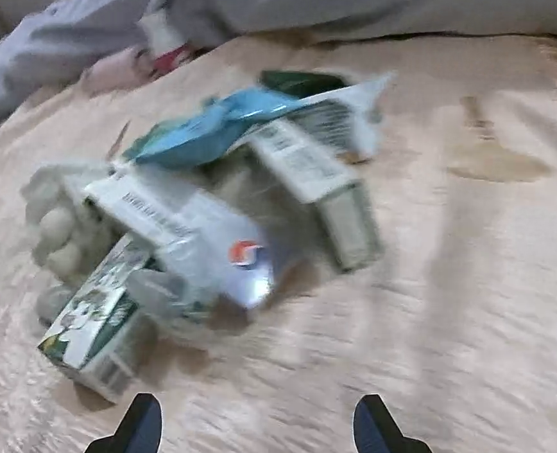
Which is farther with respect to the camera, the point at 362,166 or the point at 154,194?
the point at 362,166

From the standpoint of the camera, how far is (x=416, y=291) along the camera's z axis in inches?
6.97

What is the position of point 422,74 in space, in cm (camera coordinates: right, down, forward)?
(12.2, -13.2, 30.4)

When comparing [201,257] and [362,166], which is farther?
[362,166]

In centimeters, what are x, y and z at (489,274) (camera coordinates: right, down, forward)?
(10.0, 1.9, 16.7)

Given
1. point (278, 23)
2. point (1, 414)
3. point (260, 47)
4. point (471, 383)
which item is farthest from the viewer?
point (260, 47)

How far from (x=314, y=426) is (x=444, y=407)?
53 millimetres

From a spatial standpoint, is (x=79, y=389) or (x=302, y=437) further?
(x=79, y=389)

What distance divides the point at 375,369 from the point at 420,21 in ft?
0.97

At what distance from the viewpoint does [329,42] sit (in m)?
0.40

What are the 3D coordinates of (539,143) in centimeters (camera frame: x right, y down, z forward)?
(17.2, -6.3, 21.7)

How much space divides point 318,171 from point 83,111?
0.51 m

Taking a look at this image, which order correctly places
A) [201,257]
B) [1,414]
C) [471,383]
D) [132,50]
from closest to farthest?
1. [471,383]
2. [201,257]
3. [1,414]
4. [132,50]

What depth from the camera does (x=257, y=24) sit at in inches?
16.51

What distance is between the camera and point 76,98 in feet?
2.04

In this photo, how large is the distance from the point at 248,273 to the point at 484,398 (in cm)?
12.1

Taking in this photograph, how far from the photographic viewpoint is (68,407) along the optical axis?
0.19 meters

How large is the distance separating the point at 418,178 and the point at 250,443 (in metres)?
0.18

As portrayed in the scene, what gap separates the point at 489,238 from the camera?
7.25 inches

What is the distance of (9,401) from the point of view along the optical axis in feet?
0.68

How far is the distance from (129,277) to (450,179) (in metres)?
0.19

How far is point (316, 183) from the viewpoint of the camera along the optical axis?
183 mm

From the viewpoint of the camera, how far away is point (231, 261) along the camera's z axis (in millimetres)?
193
